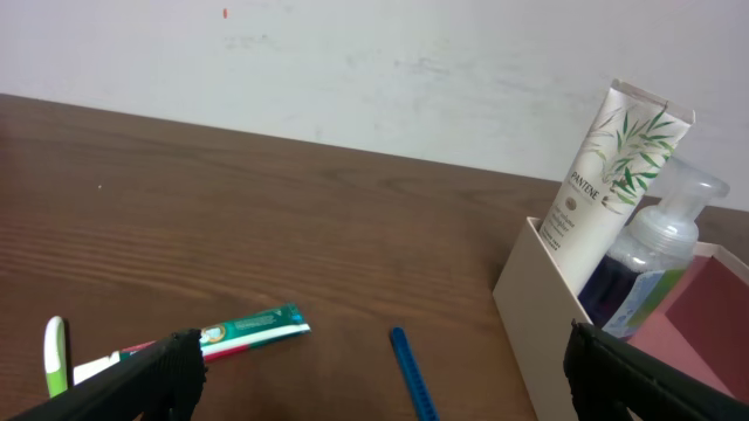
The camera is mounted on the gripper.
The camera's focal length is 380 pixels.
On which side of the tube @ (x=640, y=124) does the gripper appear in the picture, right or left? left
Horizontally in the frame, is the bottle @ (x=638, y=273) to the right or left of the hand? right
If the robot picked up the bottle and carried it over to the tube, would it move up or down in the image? up
